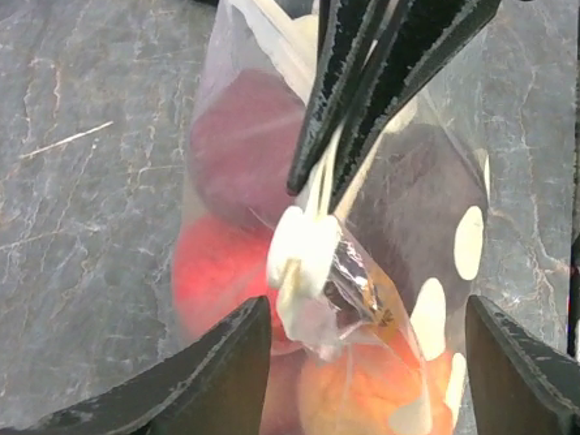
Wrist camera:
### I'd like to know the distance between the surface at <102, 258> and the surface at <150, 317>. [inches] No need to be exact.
Approximately 2 in

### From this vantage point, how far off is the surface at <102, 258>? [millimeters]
Approximately 393 mm

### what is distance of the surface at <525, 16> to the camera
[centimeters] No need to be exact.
Approximately 57 cm

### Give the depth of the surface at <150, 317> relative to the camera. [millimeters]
Approximately 367 mm

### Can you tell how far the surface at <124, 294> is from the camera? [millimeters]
Approximately 377 mm

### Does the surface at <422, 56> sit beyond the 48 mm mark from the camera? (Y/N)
Y

